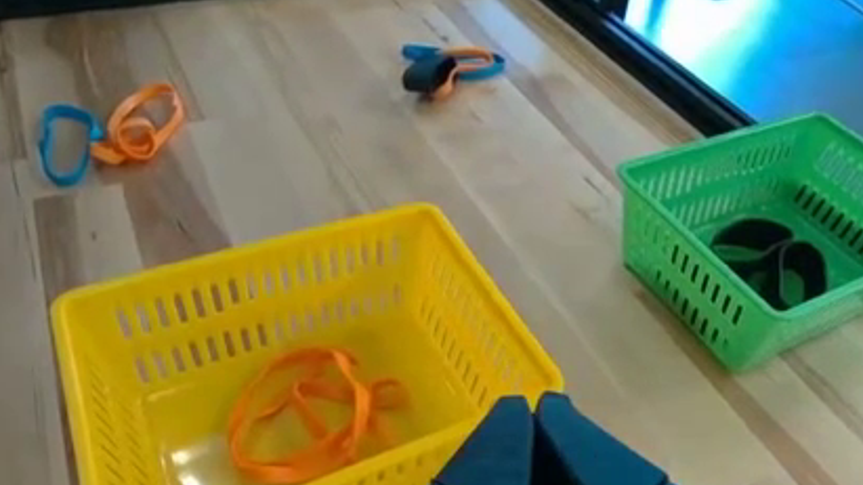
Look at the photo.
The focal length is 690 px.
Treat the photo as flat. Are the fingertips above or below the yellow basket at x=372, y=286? In the photo, the fingertips are below the yellow basket at x=372, y=286.
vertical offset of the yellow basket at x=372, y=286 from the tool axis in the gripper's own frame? You'd move 4 centimetres down.
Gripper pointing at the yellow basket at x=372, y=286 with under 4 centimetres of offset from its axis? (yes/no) No.
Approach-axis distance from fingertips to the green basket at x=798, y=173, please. 31 centimetres or so.
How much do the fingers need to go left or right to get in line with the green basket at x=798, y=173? I'd say 18 centimetres to the right.
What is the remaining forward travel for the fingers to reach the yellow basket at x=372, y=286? About 19 centimetres along the axis.
